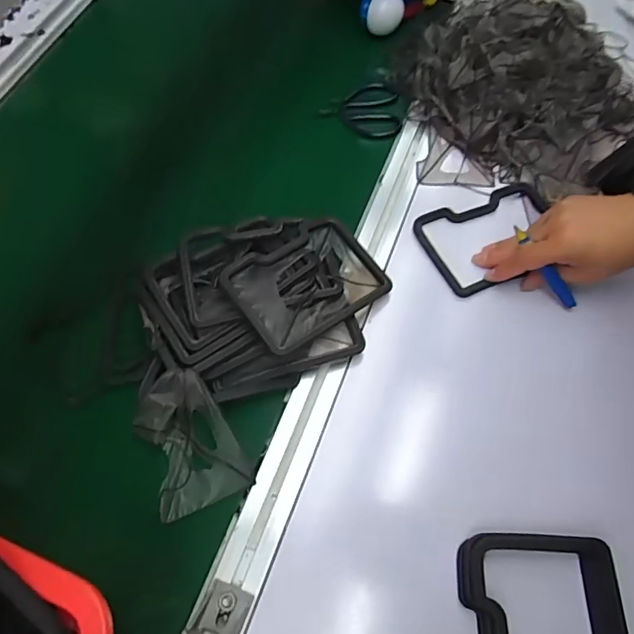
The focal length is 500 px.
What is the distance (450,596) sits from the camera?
2.033 ft

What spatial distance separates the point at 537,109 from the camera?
0.561 m

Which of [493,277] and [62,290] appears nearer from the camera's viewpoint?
[493,277]

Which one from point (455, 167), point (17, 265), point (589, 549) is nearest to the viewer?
point (589, 549)

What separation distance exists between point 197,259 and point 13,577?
0.957 ft

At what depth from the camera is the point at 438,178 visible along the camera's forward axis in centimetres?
56.9

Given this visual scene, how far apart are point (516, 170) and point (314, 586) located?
1.804 feet

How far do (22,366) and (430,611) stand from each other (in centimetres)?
66.8

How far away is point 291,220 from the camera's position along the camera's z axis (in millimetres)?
515

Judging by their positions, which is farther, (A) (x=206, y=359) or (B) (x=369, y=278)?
(B) (x=369, y=278)

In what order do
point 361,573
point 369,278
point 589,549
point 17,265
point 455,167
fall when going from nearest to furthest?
point 589,549
point 369,278
point 455,167
point 361,573
point 17,265

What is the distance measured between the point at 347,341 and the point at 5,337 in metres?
0.573

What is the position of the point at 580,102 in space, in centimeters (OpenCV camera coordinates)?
(30.2, -24.6, 57.4)

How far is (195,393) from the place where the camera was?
43.7 centimetres

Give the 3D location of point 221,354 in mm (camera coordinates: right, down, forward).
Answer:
(-86, 34, 451)

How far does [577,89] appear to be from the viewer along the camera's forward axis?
58.8 cm

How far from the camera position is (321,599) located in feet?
1.982

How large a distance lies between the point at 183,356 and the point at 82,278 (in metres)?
0.457

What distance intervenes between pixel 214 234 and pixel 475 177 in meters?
0.303

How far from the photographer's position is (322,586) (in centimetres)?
61.7

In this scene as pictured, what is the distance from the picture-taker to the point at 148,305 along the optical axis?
473 mm

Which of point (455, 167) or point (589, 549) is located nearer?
point (589, 549)

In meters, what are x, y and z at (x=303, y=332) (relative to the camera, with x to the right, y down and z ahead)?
(-0.013, 0.015, 0.455)
